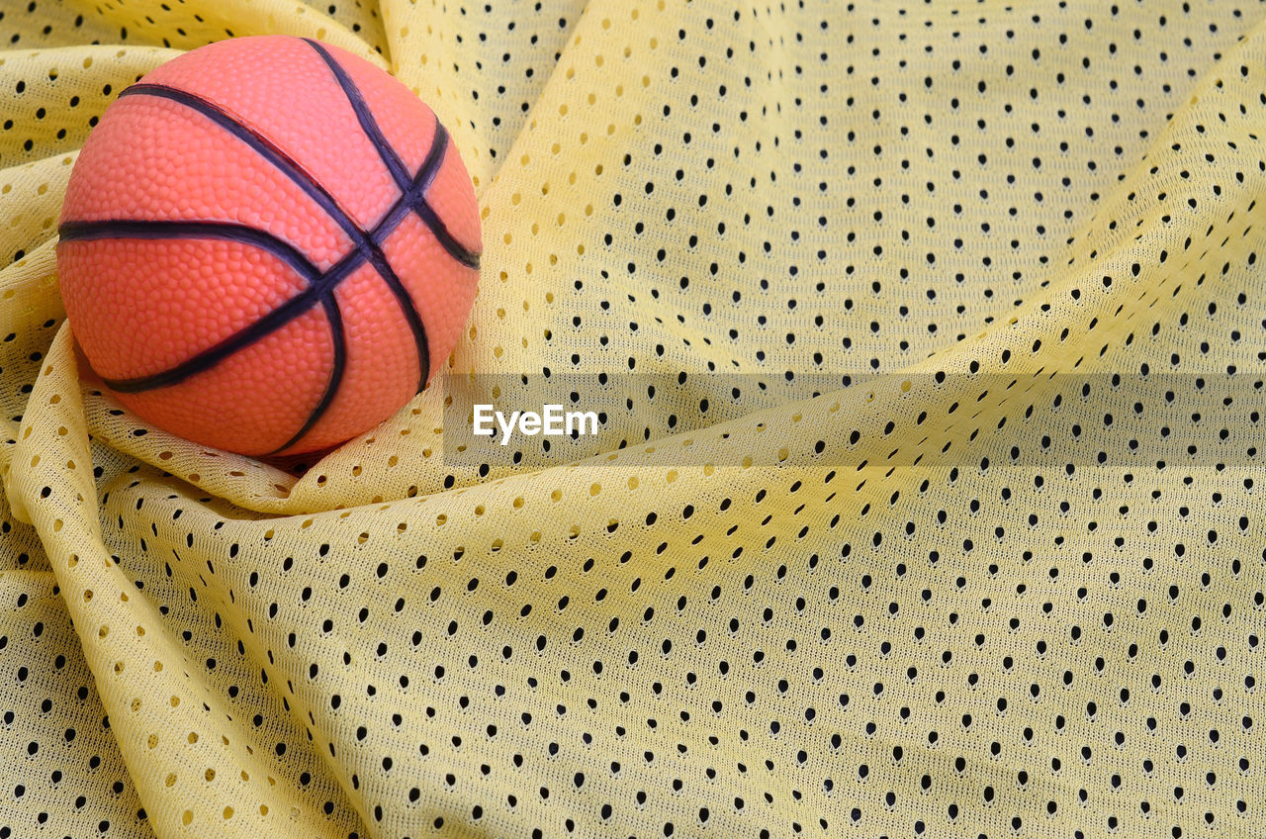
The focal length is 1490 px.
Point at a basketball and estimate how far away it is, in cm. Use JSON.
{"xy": [266, 244], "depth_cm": 22.5}
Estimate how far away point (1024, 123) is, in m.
0.309
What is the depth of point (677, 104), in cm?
29.7
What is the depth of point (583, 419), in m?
0.275
